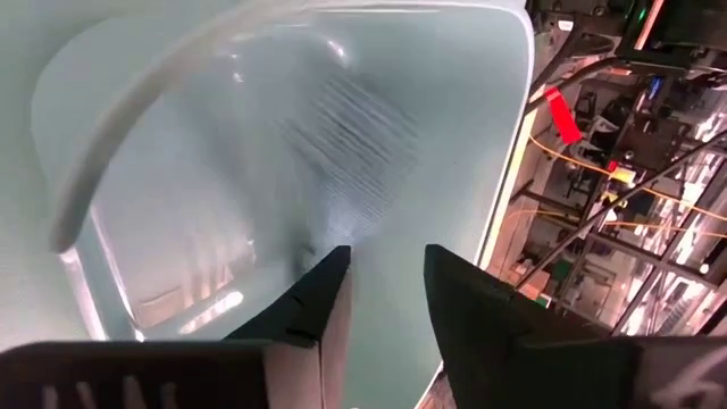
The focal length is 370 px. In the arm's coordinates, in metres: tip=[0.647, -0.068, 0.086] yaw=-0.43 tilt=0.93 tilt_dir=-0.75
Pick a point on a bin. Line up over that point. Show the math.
Bin: pixel (226, 170)
Where the gripper would land: (253, 185)
Offset right in the image ≈ -0.009 m
Offset up in the image ≈ 0.010 m
Image right, in the arm's axes = (cos(yaw), sin(yaw)) = (cos(-0.43), sin(-0.43)) = (0.909, -0.417)
Image up, in the arm's axes = (-sin(yaw), cos(yaw)) = (0.417, 0.909)
Move = offset right × image right + offset up × image up = -0.009 × (0.909, -0.417) + 0.010 × (0.417, 0.909) = (-0.004, 0.013) m
Goal = tip + move = (0.647, -0.068) + (-0.004, 0.013) = (0.643, -0.055) m
Length of the move = √((-0.004)² + 0.013²) = 0.014 m
Lined up already (within 0.02 m)? 0.014 < 0.02, so yes
